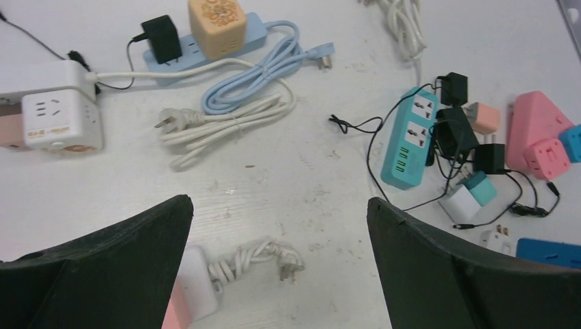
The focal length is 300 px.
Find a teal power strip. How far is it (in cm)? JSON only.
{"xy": [408, 147], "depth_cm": 43.3}
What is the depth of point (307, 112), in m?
0.445
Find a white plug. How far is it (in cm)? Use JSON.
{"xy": [61, 118], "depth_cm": 31.3}
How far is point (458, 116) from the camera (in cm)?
46.5
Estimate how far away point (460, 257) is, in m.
0.072
